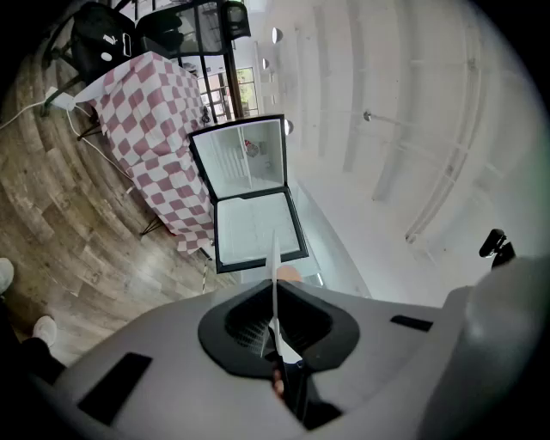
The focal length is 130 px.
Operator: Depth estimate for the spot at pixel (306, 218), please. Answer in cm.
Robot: 324 centimetres
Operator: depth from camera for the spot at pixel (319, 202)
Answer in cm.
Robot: 284 centimetres
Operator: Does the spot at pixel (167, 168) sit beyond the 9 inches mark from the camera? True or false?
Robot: true
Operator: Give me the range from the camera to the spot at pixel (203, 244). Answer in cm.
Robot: 81 centimetres
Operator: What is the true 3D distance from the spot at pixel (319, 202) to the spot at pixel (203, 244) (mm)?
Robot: 2583 millimetres
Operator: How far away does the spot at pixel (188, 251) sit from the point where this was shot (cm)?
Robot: 79 centimetres
